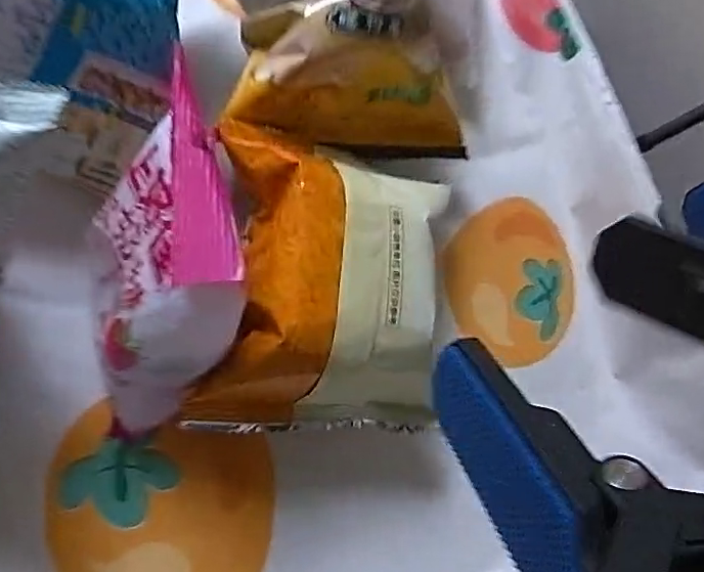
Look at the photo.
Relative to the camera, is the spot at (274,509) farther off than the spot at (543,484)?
yes

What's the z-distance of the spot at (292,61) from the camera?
~8.9 inches

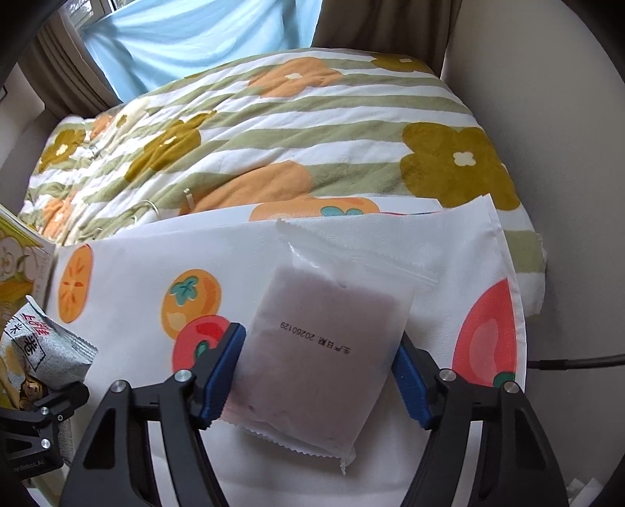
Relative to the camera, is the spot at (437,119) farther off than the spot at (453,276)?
yes

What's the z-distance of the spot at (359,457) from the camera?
~3.9 inches

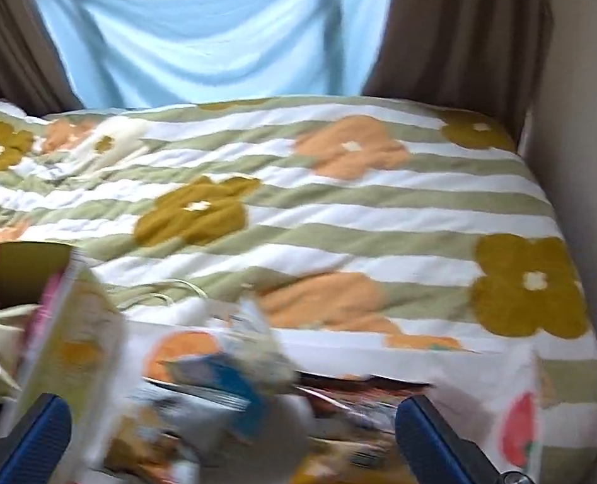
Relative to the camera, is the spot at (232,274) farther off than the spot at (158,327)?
yes

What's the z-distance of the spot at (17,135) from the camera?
~40.9 inches

